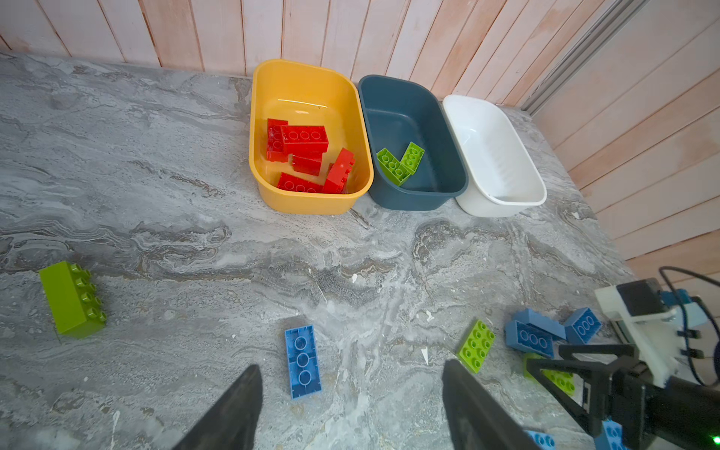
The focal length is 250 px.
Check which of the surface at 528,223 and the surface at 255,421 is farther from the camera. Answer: I'd go with the surface at 528,223.
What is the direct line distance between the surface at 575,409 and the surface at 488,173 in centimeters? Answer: roughly 39.1 cm
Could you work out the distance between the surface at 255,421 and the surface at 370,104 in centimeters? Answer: Close to 49.7 cm.
